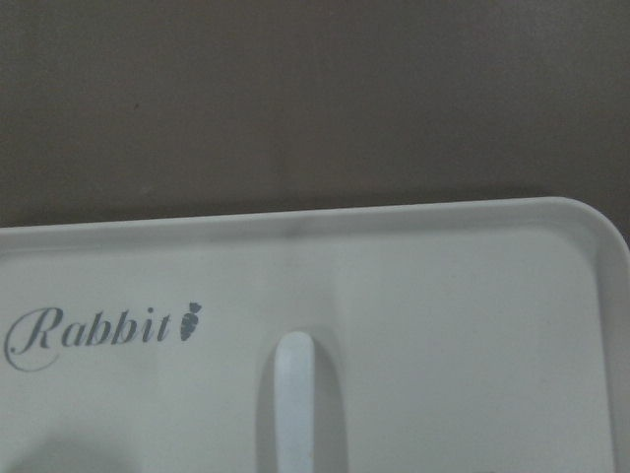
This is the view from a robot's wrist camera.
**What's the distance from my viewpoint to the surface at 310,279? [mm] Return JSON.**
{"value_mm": 207}

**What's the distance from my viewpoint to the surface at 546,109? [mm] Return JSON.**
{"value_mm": 216}

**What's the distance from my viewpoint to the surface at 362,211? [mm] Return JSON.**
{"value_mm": 203}

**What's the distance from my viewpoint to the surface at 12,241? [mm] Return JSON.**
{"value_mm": 202}

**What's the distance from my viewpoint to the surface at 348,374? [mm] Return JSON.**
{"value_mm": 204}

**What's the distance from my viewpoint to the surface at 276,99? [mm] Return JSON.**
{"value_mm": 215}

